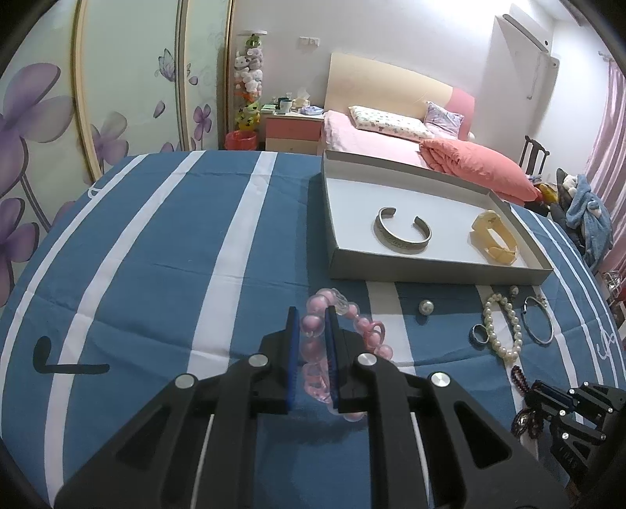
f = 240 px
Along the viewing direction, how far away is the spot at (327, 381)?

10.4 cm

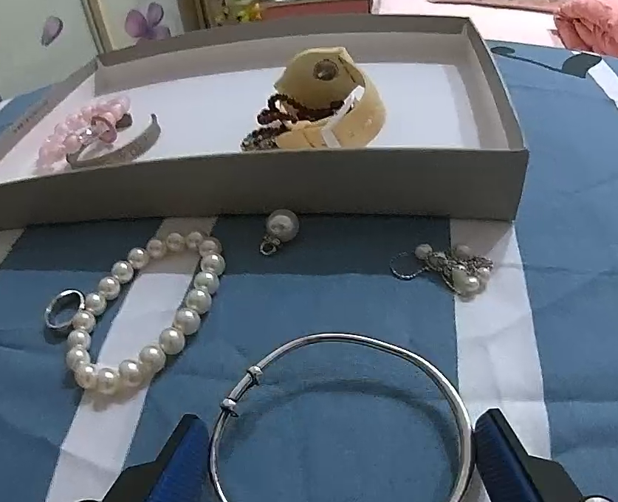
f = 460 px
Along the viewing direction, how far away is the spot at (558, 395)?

12.1 cm

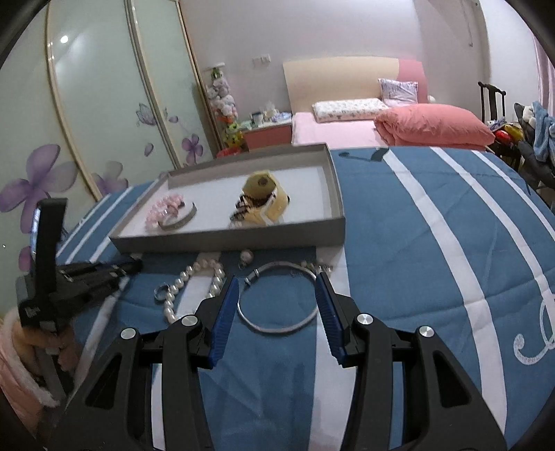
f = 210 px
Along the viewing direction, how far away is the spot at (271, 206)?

23.2 cm

